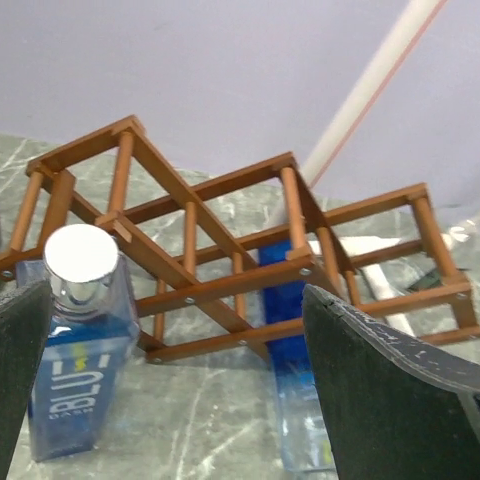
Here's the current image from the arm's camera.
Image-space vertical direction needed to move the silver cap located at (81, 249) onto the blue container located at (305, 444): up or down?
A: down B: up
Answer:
A
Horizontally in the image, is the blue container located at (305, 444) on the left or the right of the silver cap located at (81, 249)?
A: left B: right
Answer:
B
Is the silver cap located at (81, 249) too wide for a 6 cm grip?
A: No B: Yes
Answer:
A
